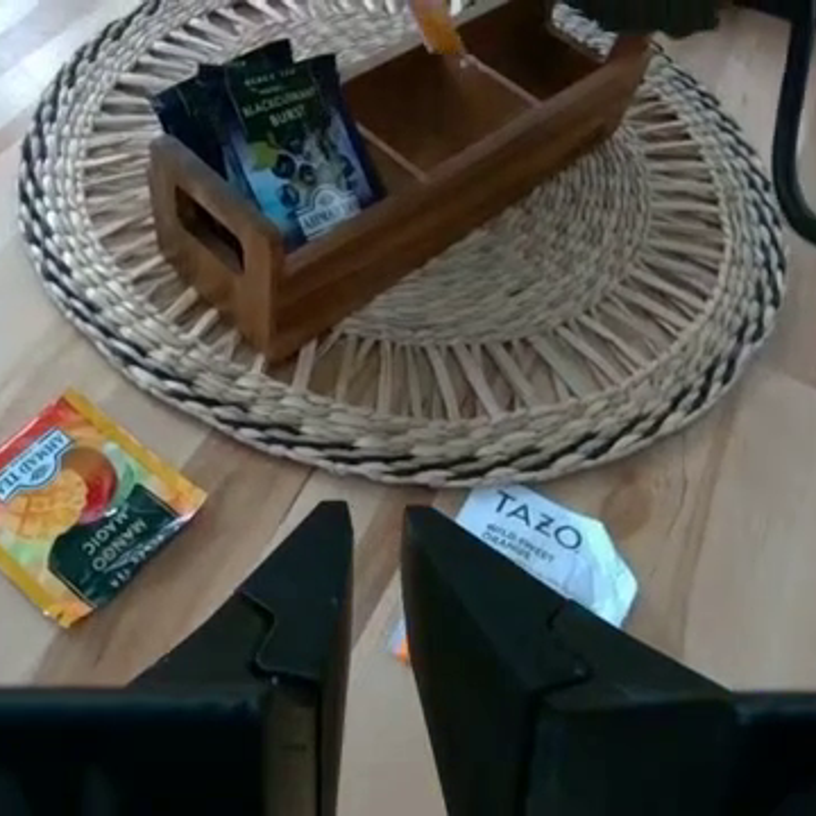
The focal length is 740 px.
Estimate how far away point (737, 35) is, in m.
0.474
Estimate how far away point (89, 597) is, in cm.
24.4
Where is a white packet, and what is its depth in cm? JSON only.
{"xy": [547, 545], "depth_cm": 26.5}
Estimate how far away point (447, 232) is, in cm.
33.6
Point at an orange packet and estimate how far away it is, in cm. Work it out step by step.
Location: (73, 499)
Opposite edges: (0, 571), (133, 438)
Apparent size = sqrt((133 - 0)^2 + (571 - 438)^2) = 188 px
Actual size: about 6.5 cm
Distance from the camera = focal length * actual size / apparent size = 740 * 6.5 / 188 = 25.6 cm
